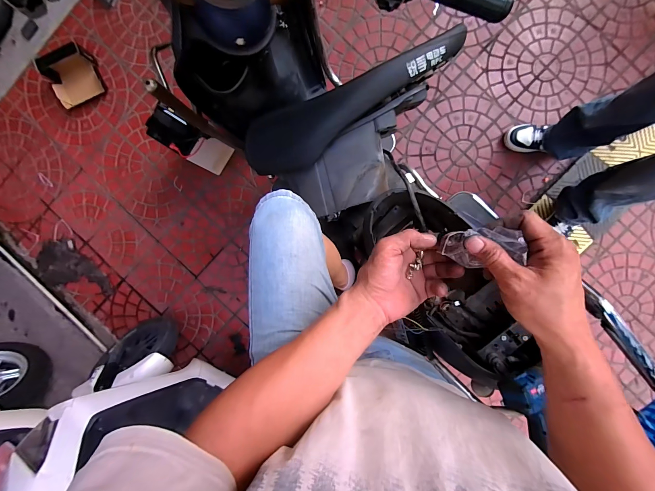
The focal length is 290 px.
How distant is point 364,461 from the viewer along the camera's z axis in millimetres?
256

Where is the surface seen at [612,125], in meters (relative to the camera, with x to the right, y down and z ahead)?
(0.886, -0.372, 0.905)

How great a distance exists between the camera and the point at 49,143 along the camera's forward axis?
1.37 metres

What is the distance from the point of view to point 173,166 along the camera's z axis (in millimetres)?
1335

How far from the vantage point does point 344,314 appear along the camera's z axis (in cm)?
35.0

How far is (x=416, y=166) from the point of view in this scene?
128.8 centimetres

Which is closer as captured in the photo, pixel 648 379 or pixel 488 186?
pixel 648 379

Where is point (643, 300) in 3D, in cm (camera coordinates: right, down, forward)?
(137.2, 23.7, 126.6)

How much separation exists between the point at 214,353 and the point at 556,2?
7.044 feet

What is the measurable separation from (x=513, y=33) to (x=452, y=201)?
0.94 m

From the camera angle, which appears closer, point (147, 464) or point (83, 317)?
point (147, 464)

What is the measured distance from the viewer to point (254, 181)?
53.17 inches

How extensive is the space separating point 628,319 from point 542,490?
154.4cm

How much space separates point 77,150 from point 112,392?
3.640ft

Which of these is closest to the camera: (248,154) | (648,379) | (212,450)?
(212,450)

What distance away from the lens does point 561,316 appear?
27.0cm

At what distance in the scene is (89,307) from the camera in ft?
4.56

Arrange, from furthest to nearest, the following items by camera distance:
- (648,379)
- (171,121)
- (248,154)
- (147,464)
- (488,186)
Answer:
(488,186)
(171,121)
(248,154)
(648,379)
(147,464)

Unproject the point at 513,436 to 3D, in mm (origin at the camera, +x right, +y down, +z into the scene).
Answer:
(189, 194, 297)

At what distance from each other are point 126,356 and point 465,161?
5.388 feet

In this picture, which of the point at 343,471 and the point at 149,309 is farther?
the point at 149,309

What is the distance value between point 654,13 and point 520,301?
1810mm

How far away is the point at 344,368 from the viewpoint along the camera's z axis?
0.34 m
